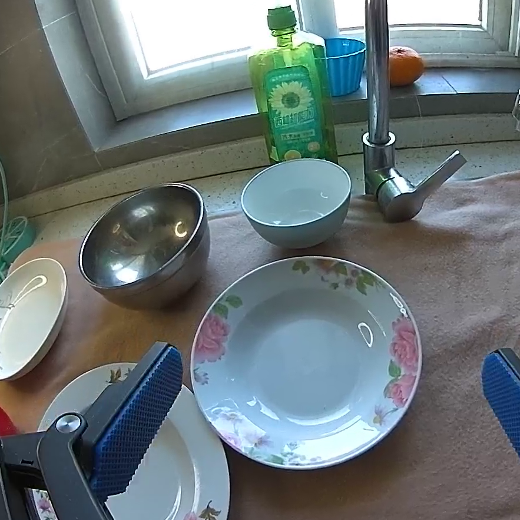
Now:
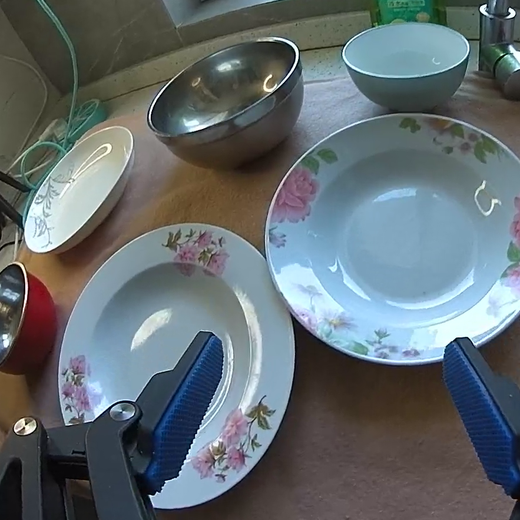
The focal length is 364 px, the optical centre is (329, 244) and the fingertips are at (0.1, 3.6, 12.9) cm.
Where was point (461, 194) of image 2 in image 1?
[347, 323]
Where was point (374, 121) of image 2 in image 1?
[271, 266]
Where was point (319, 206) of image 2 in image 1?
[231, 346]
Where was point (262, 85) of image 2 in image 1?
[173, 229]
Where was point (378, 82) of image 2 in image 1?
[272, 230]
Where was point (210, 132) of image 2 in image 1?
[134, 287]
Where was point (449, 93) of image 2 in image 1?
[337, 226]
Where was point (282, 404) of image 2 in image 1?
[225, 506]
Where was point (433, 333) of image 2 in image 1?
[333, 441]
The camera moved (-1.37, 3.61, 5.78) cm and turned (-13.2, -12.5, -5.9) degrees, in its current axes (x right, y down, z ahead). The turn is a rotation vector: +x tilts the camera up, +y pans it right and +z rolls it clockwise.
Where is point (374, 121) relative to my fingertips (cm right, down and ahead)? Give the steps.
In image 1: (271, 266)
Lens distortion: too large to triangulate
Estimated depth ~ 25.9 cm
Right of the camera ~ 3.4 cm
Down from the camera ~ -9.2 cm
Offset = (right, down, depth) - fingertips = (3.4, -9.2, 25.9) - (0.1, 3.6, 12.9) = (3.3, -12.8, 13.0) cm
Between the fingers? no
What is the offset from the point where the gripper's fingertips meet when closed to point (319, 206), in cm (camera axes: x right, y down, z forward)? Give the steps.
In image 1: (231, 346)
Lens distortion: too large to triangulate
Estimated depth ~ 25.1 cm
Right of the camera = (x - centre x) * depth / focal length = (319 - 329) * 25.1 / 364 = -0.7 cm
Down from the camera = (y - centre y) * depth / focal length = (206 - 244) * 25.1 / 364 = -2.6 cm
Offset = (right, down, depth) - fingertips = (-0.7, -2.6, 25.1) - (0.1, 3.6, 12.9) = (-0.8, -6.2, 12.2) cm
Between the fingers? no
